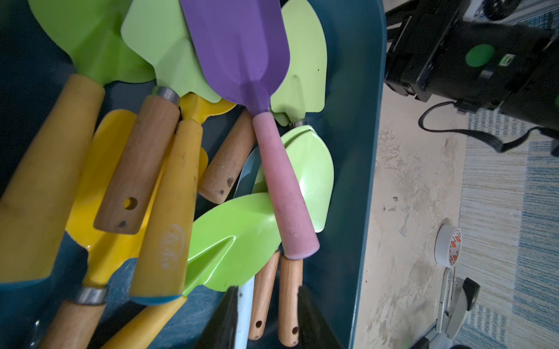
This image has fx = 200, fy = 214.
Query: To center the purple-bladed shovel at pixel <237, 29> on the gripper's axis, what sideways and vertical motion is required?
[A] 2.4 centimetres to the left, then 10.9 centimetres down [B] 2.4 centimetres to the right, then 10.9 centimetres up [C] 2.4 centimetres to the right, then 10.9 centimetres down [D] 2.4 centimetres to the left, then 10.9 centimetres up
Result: D
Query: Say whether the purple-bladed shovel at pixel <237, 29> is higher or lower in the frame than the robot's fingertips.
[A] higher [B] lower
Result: A
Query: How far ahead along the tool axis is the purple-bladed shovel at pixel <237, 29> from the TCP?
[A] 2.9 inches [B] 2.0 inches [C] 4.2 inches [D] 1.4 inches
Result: C
